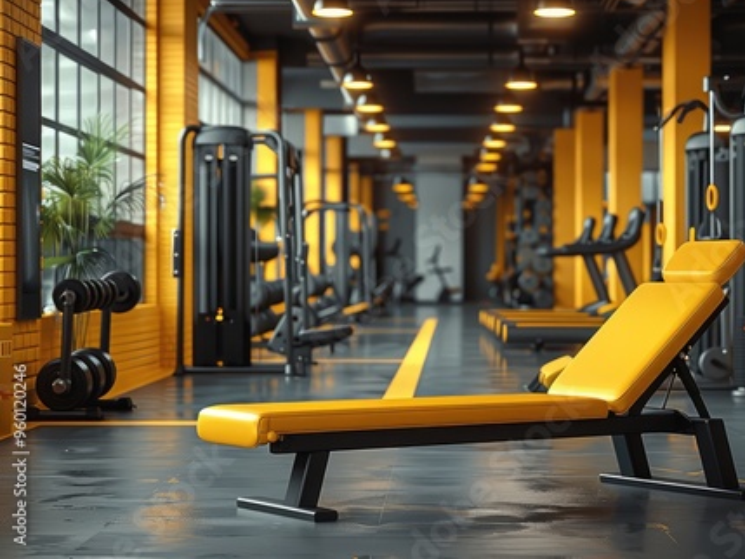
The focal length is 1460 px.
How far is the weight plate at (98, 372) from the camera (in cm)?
961.7
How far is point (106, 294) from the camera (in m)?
9.777
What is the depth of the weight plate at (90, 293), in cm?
953.1
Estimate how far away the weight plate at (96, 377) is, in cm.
943.8
